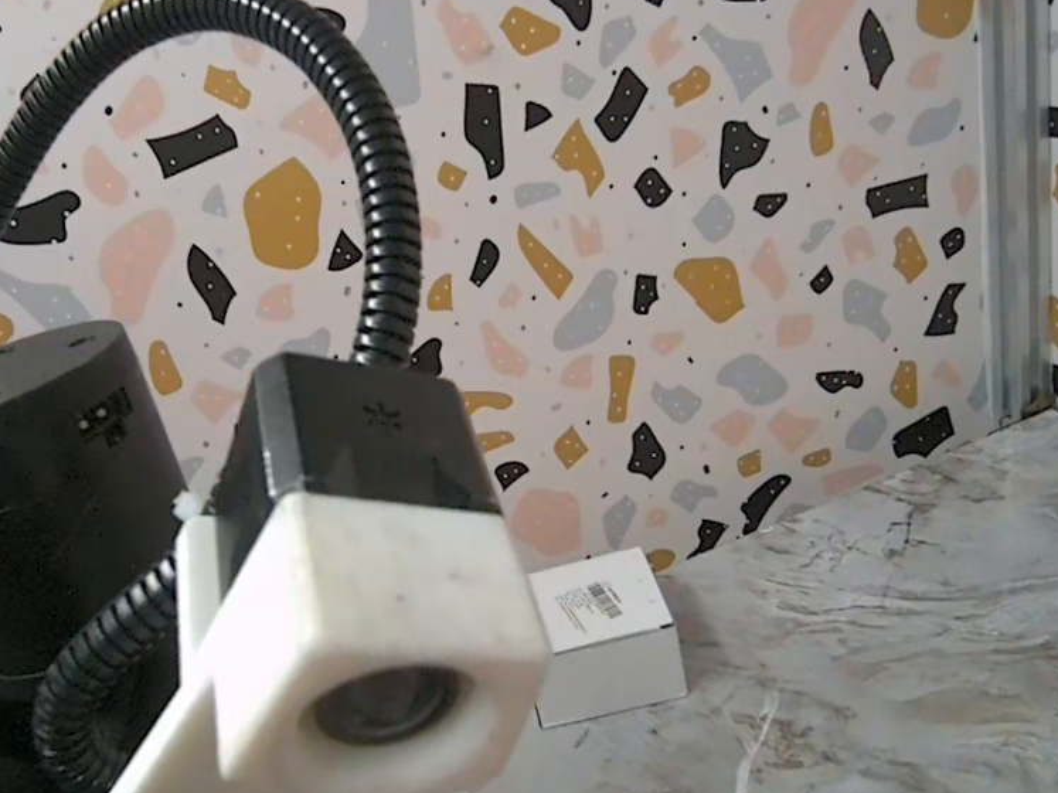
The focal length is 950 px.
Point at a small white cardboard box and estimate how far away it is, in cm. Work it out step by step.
Position in the image: (616, 663)
Endpoints: (581, 561), (615, 712)
Apparent size = √((615 - 581)² + (712 - 561)²) = 155 px
Physical size ≈ 9.4 cm
Distance from the camera = focal length × physical size / apparent size = 950 × 9.4 / 155 = 57.6 cm
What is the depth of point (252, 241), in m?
0.633
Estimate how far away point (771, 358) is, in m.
0.746
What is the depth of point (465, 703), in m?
0.109
